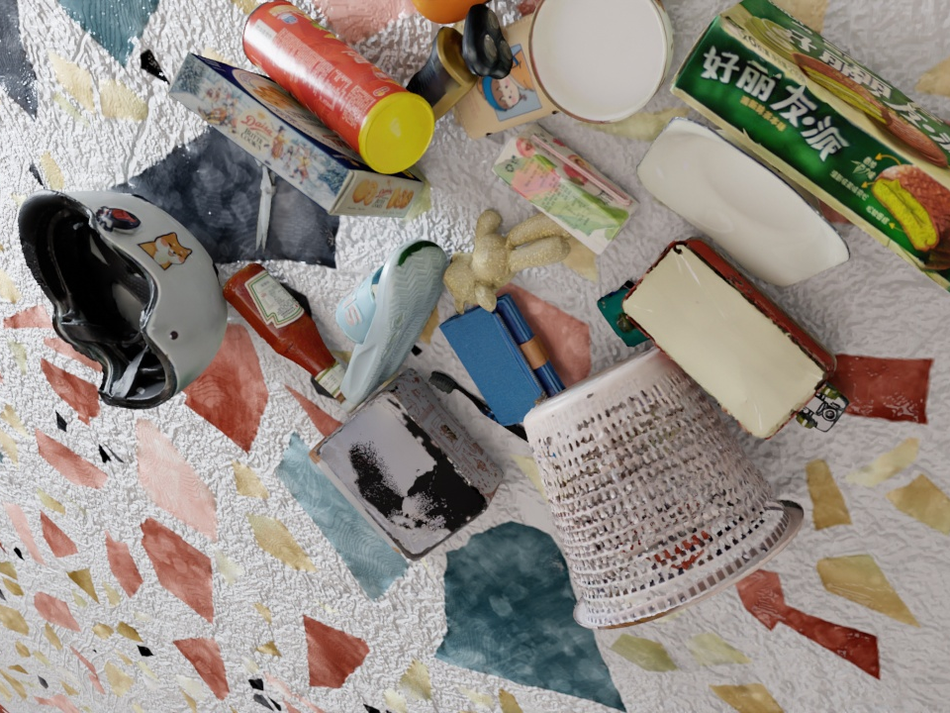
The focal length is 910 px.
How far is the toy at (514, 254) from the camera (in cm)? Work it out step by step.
Edges: (455, 309), (567, 231)
Actual size ≈ 12.8 cm
Size in pixels = sqrt((567 - 455)^2 + (309 - 231)^2) = 136 px
Distance from the camera = focal length * actual size / size in pixels = 910 * 12.8 / 136 = 85.6 cm
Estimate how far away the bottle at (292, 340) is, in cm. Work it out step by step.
Edges: (227, 281), (344, 399)
Actual size ≈ 19.4 cm
Size in pixels = sqrt((344 - 227)^2 + (399 - 281)^2) = 166 px
Distance from the camera = focal length * actual size / size in pixels = 910 * 19.4 / 166 = 106.3 cm
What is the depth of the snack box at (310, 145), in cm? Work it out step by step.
Edges: (179, 67), (408, 213)
Actual size ≈ 24.7 cm
Size in pixels = sqrt((408 - 179)^2 + (213 - 67)^2) = 272 px
Distance from the camera = focal length * actual size / size in pixels = 910 * 24.7 / 272 = 82.6 cm
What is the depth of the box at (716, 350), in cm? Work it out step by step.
Edges: (651, 266), (828, 427)
Actual size ≈ 19.8 cm
Size in pixels = sqrt((828 - 651)^2 + (427 - 266)^2) = 239 px
Distance from the camera = focal length * actual size / size in pixels = 910 * 19.8 / 239 = 75.4 cm
